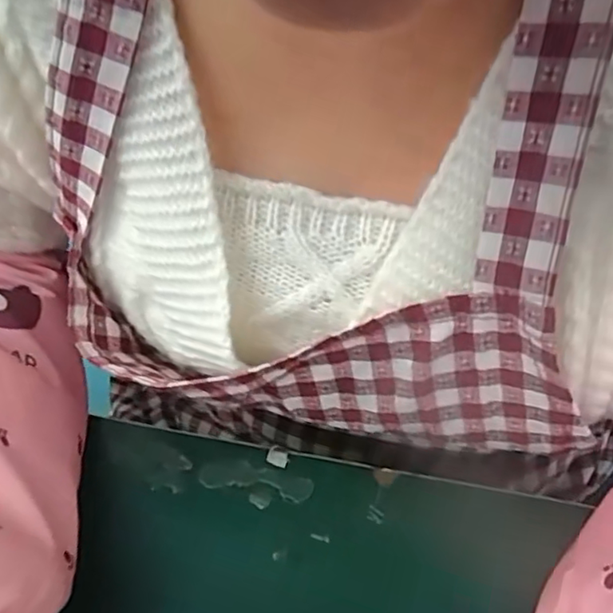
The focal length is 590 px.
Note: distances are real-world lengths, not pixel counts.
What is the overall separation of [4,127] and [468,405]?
0.201 m

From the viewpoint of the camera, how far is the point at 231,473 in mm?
269

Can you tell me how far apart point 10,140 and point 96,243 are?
0.166ft

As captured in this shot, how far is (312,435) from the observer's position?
1.052 feet

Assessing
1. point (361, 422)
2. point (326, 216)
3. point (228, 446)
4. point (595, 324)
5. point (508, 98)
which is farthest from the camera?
point (228, 446)

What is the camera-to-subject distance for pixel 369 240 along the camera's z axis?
215 mm

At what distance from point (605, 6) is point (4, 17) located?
0.584 ft

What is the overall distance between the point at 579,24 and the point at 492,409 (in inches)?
5.29

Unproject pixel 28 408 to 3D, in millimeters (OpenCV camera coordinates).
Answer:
(-110, 40, 233)

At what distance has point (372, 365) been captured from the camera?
22.8 cm

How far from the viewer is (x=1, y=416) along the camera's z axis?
0.218 metres

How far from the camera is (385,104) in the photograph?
19.6 centimetres

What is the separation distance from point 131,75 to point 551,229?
0.144 meters

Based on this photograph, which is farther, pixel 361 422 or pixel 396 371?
pixel 361 422

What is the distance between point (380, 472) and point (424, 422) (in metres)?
0.044

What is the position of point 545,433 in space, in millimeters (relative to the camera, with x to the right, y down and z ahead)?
(92, 49, 228)

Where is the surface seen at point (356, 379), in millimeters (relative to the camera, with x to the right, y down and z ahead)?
(20, 29, 235)

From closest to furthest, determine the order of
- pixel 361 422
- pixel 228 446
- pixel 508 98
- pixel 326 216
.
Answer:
pixel 508 98 < pixel 326 216 < pixel 361 422 < pixel 228 446

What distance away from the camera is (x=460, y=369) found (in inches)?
8.56

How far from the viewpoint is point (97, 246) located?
0.814ft

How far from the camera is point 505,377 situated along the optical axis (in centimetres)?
21.4

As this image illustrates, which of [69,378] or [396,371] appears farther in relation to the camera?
[69,378]

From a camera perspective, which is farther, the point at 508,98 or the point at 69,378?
the point at 69,378
